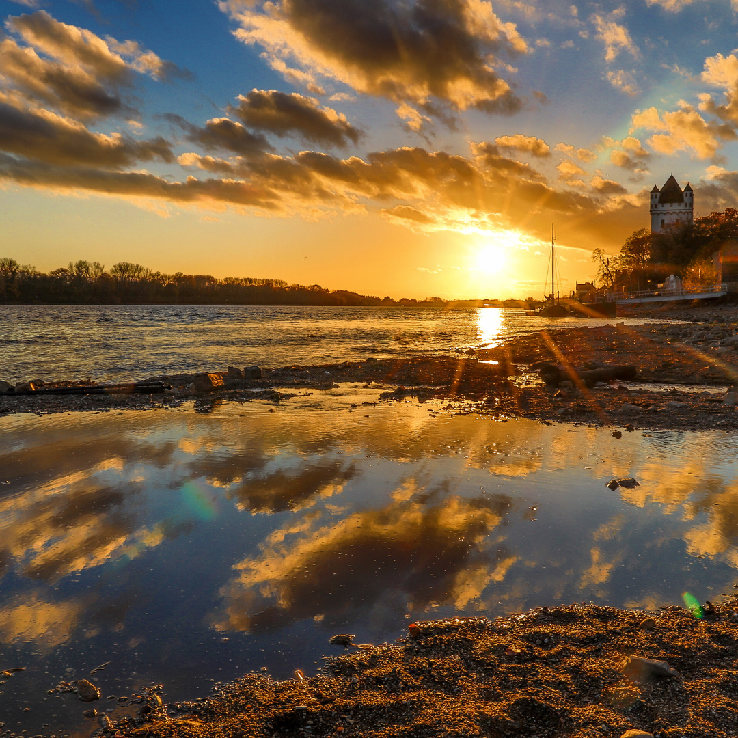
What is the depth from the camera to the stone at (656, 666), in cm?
293.9
